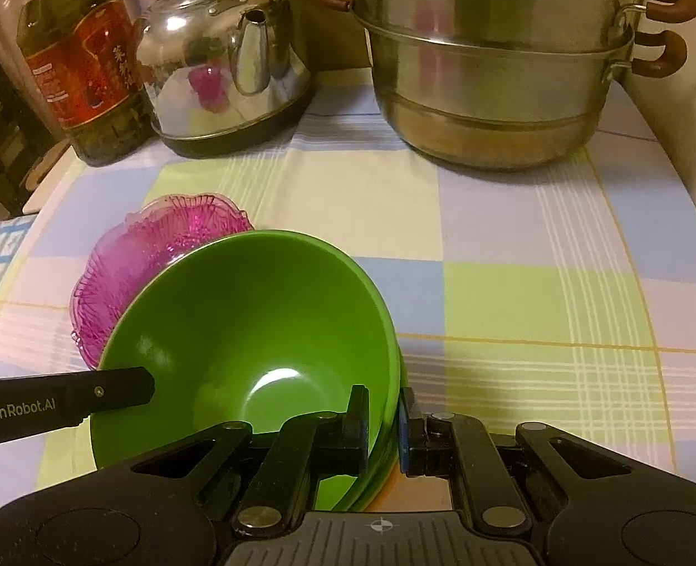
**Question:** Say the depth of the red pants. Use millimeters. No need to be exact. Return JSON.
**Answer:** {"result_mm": null}

**Question:** Find an oil bottle. Give the pixel, then the depth in millimeters. Return JSON.
**Answer:** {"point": [74, 62], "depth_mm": 392}

**Question:** Is a steel kettle visible? Return JSON.
**Answer:** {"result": true}

**Question:** How far is it from pixel (558, 488) over to pixel (524, 458) in millimeters? No need to be exact. Return JSON.
**Answer:** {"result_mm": 19}

**Question:** Give a pixel on the steel steamer pot, and its distance along the optical axis in millimeters. Return JSON.
**Answer:** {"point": [494, 45], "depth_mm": 275}

